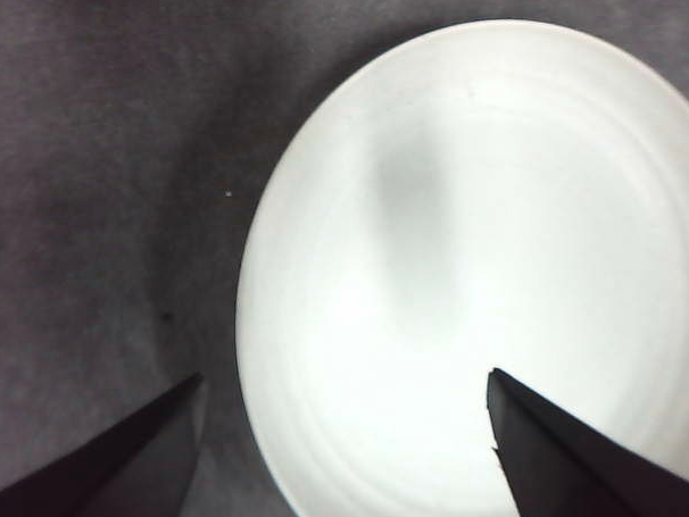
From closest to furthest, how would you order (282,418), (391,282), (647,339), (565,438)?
(565,438)
(282,418)
(391,282)
(647,339)

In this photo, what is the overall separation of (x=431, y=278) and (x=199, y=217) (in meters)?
0.090

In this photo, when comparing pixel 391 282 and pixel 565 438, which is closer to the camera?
pixel 565 438

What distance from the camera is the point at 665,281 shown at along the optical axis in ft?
0.721

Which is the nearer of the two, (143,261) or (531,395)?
(531,395)

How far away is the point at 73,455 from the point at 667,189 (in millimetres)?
235

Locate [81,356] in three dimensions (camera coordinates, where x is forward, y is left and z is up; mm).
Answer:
(175, 89, -33)

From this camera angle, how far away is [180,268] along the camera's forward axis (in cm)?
18.2

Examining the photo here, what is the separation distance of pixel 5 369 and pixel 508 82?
201mm

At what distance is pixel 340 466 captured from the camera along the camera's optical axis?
0.181m

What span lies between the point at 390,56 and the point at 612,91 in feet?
0.328

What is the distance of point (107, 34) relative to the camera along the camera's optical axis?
178mm

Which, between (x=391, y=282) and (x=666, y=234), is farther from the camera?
(x=666, y=234)

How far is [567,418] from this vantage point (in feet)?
0.311

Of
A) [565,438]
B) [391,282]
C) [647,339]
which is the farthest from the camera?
[647,339]

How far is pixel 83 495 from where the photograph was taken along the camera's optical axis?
7.5 cm

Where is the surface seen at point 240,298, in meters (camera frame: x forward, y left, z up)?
(0.161, 0.032, -0.012)

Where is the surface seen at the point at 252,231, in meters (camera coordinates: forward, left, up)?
(0.162, 0.029, 0.009)

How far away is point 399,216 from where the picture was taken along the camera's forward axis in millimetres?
198

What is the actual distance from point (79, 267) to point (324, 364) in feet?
0.295

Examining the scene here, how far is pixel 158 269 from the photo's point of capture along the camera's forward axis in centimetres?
18.1

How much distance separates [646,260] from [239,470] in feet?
0.606

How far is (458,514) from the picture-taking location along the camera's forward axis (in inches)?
7.99
